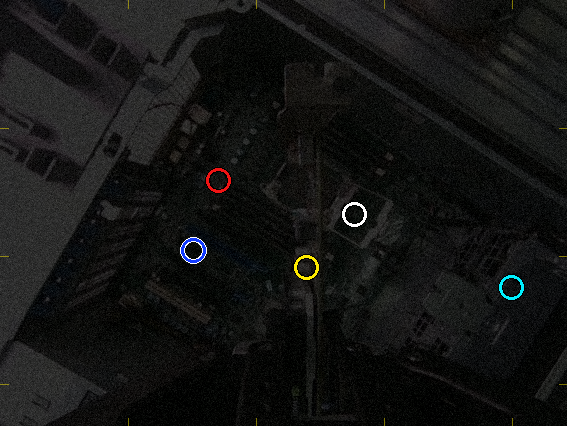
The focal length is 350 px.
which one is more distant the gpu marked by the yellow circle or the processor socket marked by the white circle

processor socket

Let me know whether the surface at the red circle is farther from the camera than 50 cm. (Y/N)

N

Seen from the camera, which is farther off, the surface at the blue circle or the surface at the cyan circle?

surface at the blue circle

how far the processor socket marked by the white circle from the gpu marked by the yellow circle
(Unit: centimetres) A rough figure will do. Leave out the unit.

29

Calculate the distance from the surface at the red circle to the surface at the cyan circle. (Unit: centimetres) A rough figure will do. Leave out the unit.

34

